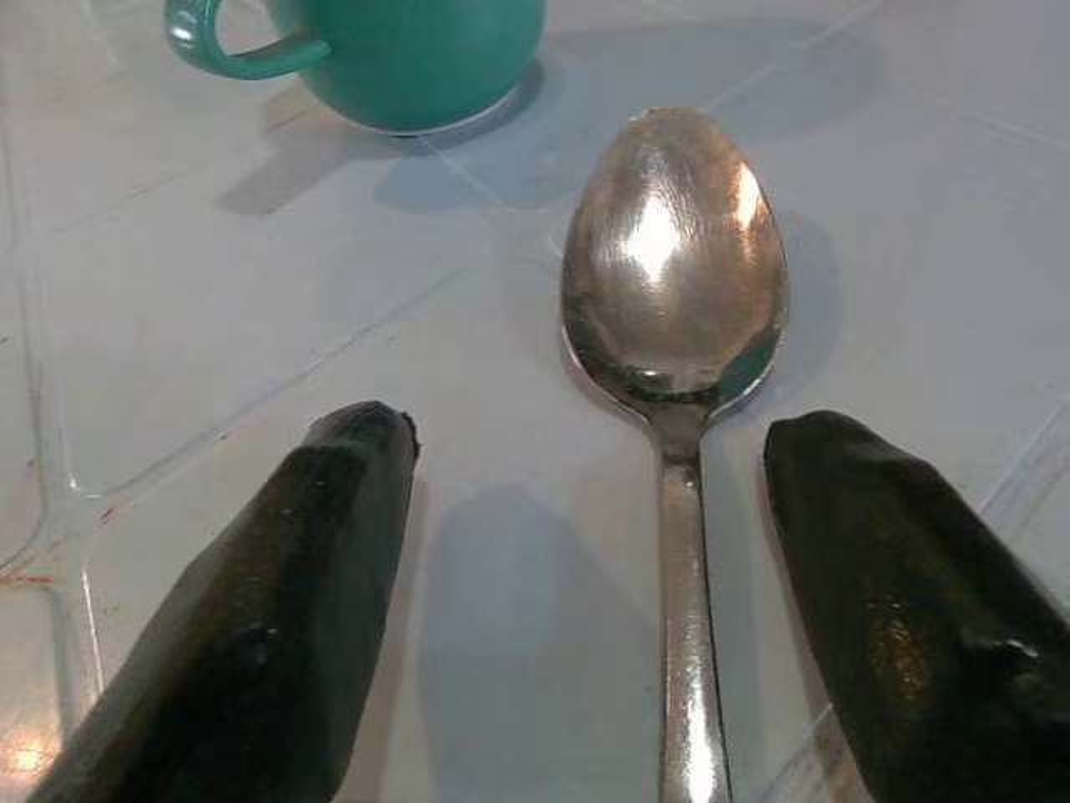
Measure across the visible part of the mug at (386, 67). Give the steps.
True span ~ 8.5 cm
Edges: (199, 67), (527, 67)
Apparent span = 527 - 199 = 328 px
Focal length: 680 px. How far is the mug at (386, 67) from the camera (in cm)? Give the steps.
Depth = focal length * true span / apparent span = 680 * 8.5 / 328 = 17.6 cm
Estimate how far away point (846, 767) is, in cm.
8.3
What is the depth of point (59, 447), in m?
0.137
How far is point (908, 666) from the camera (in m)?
0.065
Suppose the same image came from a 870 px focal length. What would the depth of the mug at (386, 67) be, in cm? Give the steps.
Depth = focal length * true span / apparent span = 870 * 8.5 / 328 = 22.5 cm
